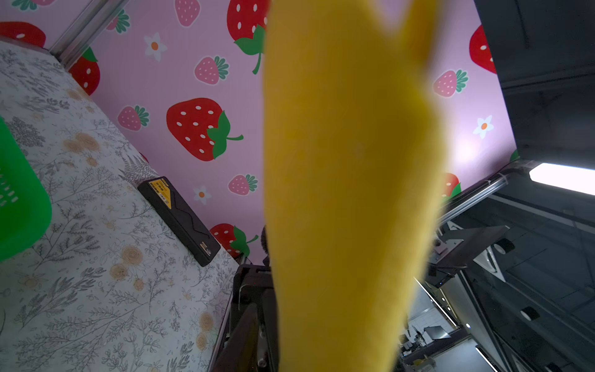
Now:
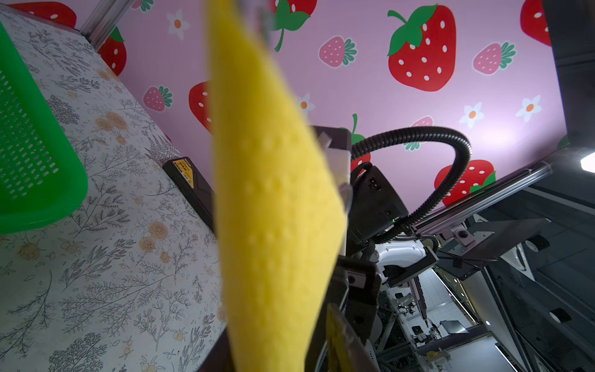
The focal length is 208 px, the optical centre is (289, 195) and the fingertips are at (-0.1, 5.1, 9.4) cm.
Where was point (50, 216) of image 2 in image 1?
[8, 248]
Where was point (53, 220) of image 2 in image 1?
[12, 252]
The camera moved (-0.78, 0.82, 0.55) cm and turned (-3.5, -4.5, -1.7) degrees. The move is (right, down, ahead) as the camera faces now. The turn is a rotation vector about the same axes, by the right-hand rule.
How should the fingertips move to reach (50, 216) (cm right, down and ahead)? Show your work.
Same point in image 1: (8, 248)
Lens distortion: small
Corrected for the turn = (8, 248) rotated by (3.5, 4.5, 1.7) degrees = (51, 223)
Disparity in y = 223 - 216 = 7 px, too small to triangulate
Estimated depth: about 20.9 cm
Right of the camera: about -24.0 cm
Down from the camera: about 1.9 cm
Offset = (right, down, depth) - fingertips = (-24.0, 1.9, 20.9) - (-0.1, 5.1, 9.4) = (-23.9, -3.2, 11.5) cm
Between the fingers? no
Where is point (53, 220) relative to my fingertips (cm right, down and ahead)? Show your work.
Same point in image 1: (12, 252)
Lens distortion: small
Corrected for the turn = (12, 252) rotated by (3.5, 4.5, 1.7) degrees = (55, 227)
Disparity in y = 227 - 220 = 7 px, too small to triangulate
Estimated depth: about 21.1 cm
Right of the camera: about -24.0 cm
Down from the camera: about 2.3 cm
Offset = (right, down, depth) - fingertips = (-24.0, 2.3, 21.1) - (-0.1, 5.1, 9.4) = (-23.9, -2.8, 11.7) cm
Between the fingers? no
